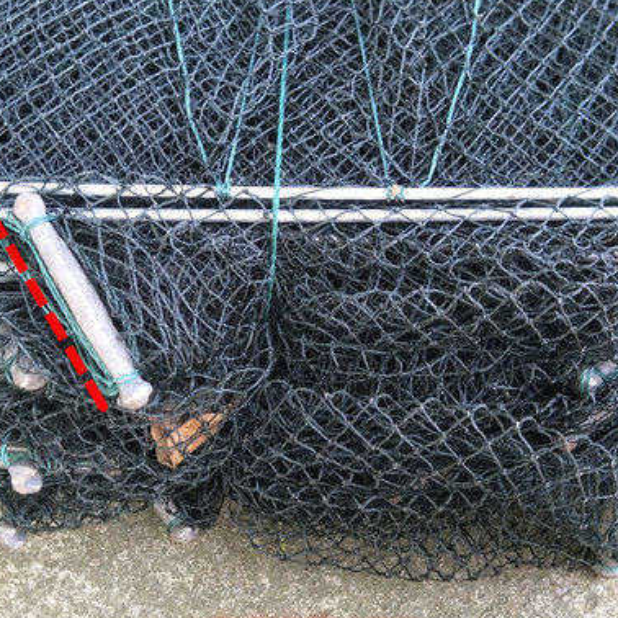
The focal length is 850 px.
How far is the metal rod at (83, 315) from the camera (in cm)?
30.5
